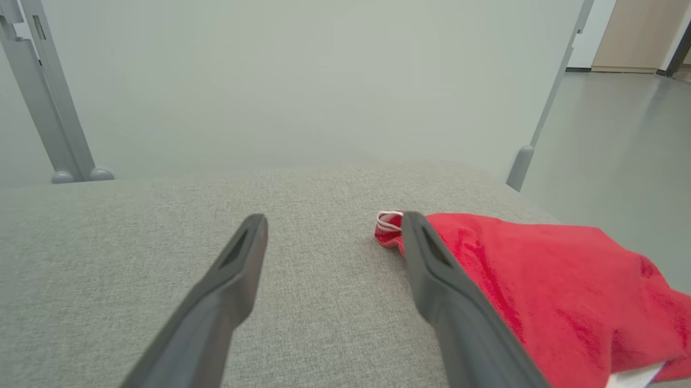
Query: Distance from camera: which is greater, pixel (17, 30) or pixel (237, 252)?
Result: Pixel (17, 30).
Query: Pixel (605, 215) or pixel (277, 148), which one's closer?
Result: Pixel (277, 148).
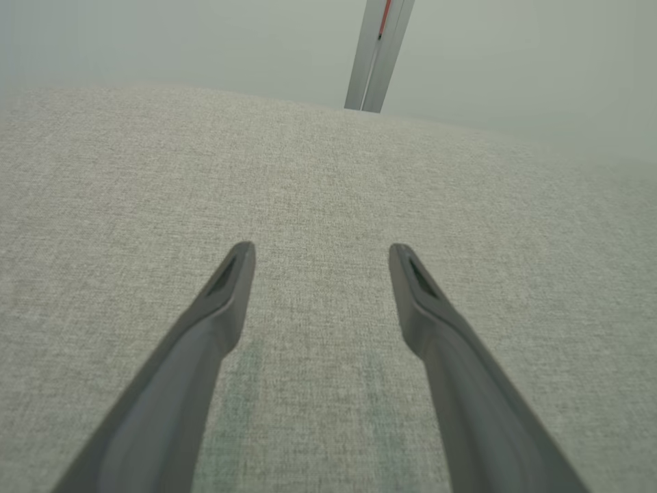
Query: Distance from camera: which is greater, pixel (494, 242) or pixel (558, 158)?
Result: Pixel (558, 158).
Query: Pixel (439, 383) or pixel (55, 368), which one's closer?
Result: Pixel (439, 383).
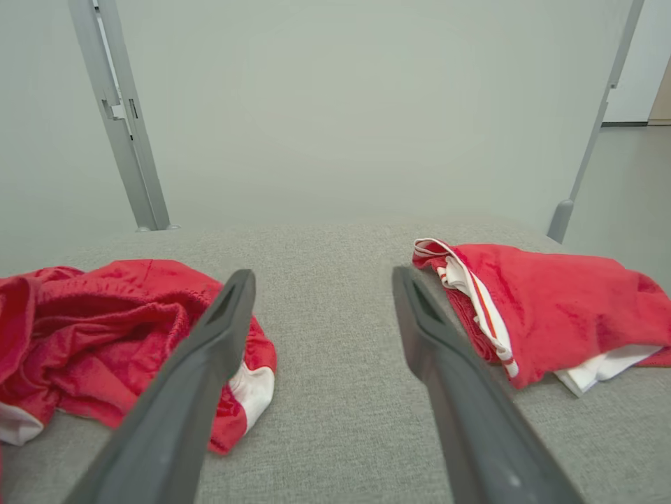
Query: Pixel (570, 334) or pixel (175, 150), which one's closer?
Result: Pixel (570, 334).
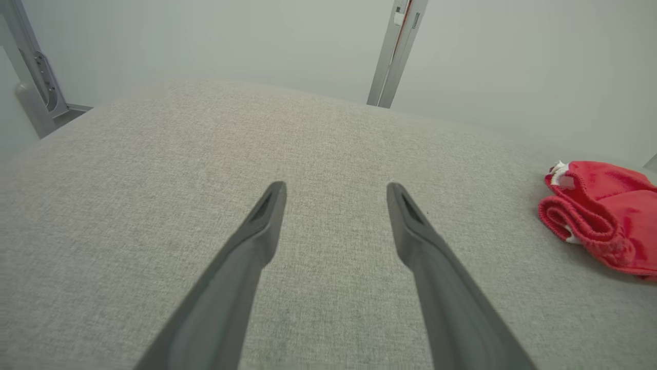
Query: Pixel (217, 264) or pixel (475, 220), which one's closer?
Result: Pixel (217, 264).
